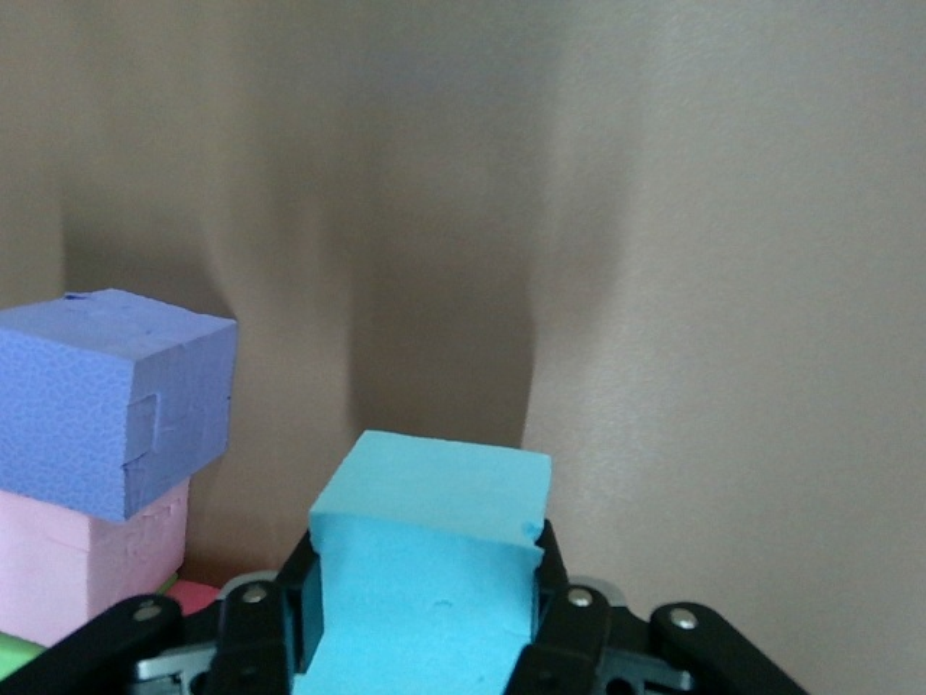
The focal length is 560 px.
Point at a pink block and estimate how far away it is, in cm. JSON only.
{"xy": [73, 563], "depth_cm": 19.4}
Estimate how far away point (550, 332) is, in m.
0.212
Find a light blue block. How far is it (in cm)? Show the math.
Location: (428, 524)
Endpoints: (321, 561), (534, 582)
Apparent size = √((534 − 321)² + (582 − 561)²) = 214 px
Real size ≈ 5.2 cm
Depth = focal length × real size ÷ apparent size = 560 × 5.2 ÷ 214 = 13.6 cm
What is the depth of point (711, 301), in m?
0.202
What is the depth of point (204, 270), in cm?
22.3
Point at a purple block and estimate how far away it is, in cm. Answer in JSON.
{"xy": [117, 377], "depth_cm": 17.0}
